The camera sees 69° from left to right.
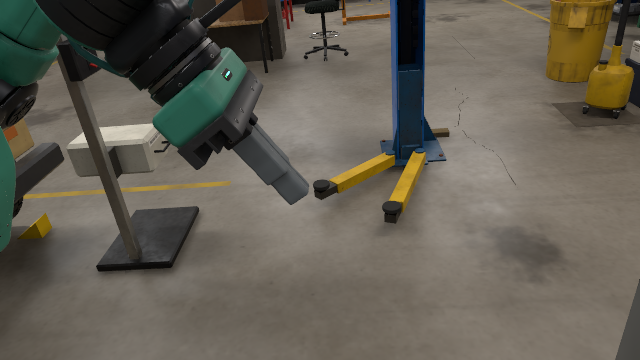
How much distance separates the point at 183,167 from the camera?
3.769 metres

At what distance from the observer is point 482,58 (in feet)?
18.791

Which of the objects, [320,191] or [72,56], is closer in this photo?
[72,56]

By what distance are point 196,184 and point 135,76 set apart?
10.682 ft

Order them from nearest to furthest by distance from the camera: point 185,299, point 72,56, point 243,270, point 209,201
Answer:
point 72,56
point 185,299
point 243,270
point 209,201

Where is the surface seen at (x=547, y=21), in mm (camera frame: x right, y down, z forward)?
(3526, -2457, 7183)

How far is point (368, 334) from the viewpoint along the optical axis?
2.061 meters

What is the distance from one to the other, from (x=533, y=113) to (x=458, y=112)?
632 millimetres

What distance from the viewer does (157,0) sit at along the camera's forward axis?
0.316 m

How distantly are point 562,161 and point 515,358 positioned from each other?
1.871 metres

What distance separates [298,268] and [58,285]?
4.403 feet

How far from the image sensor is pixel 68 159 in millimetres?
4142

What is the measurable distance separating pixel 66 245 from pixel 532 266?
2.735m

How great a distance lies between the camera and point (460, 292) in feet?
7.336

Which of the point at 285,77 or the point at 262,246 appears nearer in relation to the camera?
the point at 262,246

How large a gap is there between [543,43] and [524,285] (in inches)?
192.02

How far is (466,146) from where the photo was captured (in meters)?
3.621

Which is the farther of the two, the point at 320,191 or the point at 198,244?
the point at 320,191

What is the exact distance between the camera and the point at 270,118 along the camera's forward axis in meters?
4.575

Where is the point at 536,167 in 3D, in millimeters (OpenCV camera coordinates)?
(1509, -87, 3229)

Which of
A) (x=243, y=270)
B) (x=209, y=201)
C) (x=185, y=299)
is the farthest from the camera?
(x=209, y=201)

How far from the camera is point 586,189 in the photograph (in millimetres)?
2925

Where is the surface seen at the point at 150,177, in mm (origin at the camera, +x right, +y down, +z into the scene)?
(-1340, -20, 3664)
